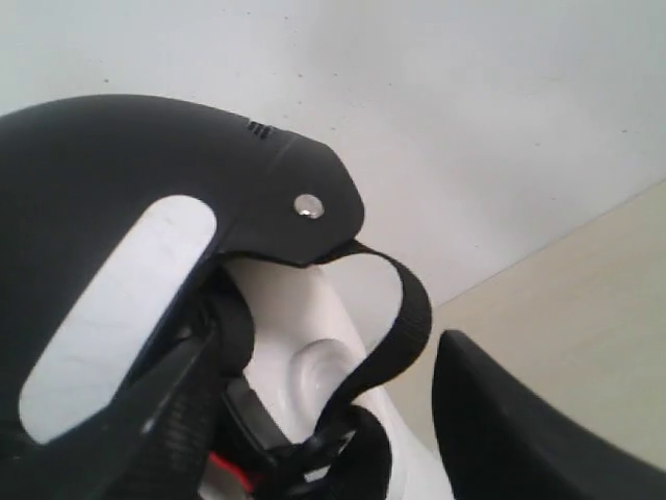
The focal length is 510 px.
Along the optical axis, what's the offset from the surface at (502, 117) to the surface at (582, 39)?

-2.8 inches.

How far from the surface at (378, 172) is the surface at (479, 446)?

21.3 inches.

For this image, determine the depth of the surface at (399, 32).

19.5 inches.

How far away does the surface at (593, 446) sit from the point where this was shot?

2.8 inches.

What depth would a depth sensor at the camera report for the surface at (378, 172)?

24.4 inches.

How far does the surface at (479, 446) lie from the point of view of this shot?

3.5 inches.

